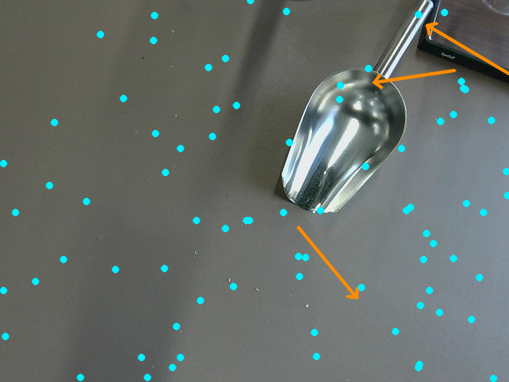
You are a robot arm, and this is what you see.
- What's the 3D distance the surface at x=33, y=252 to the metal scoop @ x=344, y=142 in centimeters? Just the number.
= 31.8
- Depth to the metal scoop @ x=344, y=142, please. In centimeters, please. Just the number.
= 39.9
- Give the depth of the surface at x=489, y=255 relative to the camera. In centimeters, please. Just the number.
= 41.9
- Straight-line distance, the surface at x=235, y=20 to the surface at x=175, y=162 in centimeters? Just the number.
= 16.9
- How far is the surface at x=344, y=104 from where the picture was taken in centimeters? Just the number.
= 40.1
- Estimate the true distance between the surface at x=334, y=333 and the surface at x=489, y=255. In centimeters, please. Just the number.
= 18.6
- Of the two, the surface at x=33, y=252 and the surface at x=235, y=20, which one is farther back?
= surface at x=235, y=20
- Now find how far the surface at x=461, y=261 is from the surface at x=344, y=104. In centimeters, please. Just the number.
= 20.4
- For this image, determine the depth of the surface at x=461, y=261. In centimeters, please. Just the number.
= 41.5
